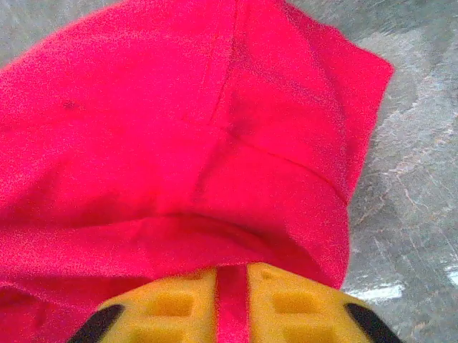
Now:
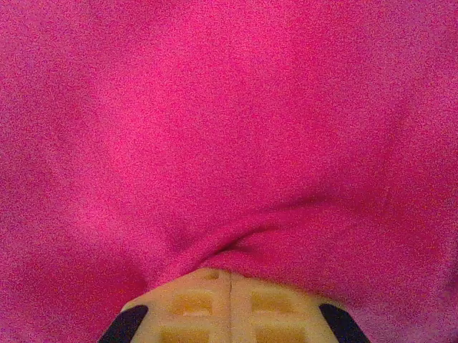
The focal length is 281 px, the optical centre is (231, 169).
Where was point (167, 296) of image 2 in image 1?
on the gripper
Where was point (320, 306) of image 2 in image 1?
on the gripper
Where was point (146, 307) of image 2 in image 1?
on the gripper
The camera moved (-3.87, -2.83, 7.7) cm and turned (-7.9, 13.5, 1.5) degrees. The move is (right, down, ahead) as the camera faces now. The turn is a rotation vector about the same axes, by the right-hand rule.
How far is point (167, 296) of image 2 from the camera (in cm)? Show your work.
In image 1: it moves with the camera, so can't triangulate
Estimated depth ≈ 6.7 cm
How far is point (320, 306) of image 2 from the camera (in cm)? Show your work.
In image 1: it moves with the camera, so can't triangulate
Estimated depth ≈ 6.2 cm
